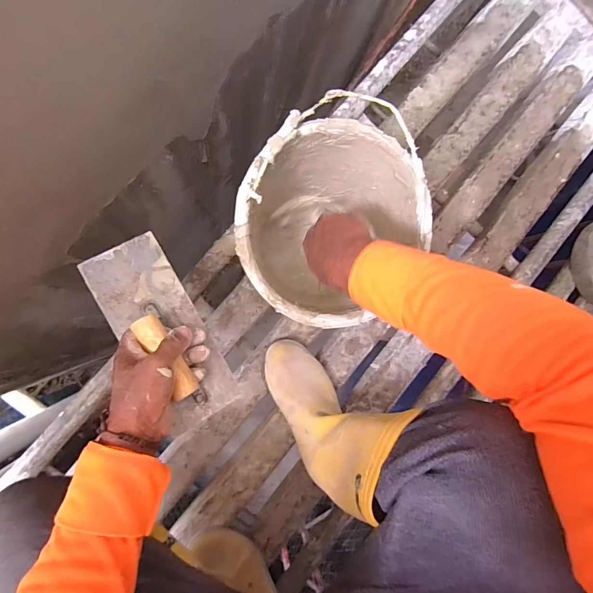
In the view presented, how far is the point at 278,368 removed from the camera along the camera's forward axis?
0.64 meters

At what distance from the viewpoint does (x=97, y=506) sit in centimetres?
31.0

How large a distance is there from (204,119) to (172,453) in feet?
2.10

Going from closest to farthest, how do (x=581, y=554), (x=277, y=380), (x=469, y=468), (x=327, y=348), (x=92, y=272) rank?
1. (x=581, y=554)
2. (x=469, y=468)
3. (x=92, y=272)
4. (x=277, y=380)
5. (x=327, y=348)

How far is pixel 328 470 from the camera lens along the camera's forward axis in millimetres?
517

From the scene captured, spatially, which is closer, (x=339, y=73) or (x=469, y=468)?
(x=469, y=468)

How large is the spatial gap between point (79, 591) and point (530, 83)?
1068 mm

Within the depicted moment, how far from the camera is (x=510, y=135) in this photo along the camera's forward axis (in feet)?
2.52

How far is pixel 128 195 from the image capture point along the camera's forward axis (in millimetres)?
727

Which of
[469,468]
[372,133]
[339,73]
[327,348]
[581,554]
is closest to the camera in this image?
[581,554]

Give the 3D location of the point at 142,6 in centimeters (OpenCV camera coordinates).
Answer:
(-20.4, -38.4, 49.1)

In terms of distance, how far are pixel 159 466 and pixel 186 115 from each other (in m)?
0.60

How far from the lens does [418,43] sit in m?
0.74

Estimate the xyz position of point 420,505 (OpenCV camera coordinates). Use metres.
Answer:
(0.096, 0.161, 0.286)

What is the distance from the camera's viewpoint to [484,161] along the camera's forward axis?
29.96 inches

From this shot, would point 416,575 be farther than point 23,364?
No

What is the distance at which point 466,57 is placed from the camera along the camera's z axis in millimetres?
760

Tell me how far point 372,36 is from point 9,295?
130.9cm

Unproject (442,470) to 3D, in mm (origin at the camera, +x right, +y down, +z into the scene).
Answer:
(112, 134, 285)

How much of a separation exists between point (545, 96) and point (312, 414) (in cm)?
81.2

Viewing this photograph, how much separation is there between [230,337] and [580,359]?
1.742ft

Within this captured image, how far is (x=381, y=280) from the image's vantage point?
14.04 inches
